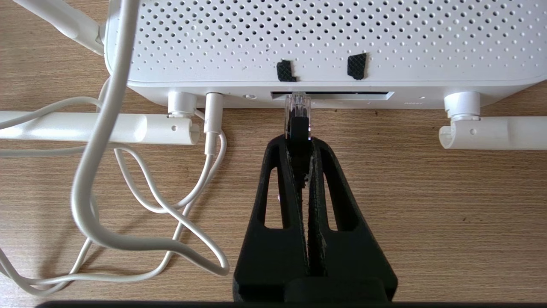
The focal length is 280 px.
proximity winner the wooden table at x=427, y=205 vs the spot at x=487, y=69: The spot at x=487, y=69.
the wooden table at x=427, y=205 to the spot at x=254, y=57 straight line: 4.4 inches.
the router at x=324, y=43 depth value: 4.7 inches.
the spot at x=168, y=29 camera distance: 5.1 inches.
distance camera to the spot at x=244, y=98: 5.4 inches.
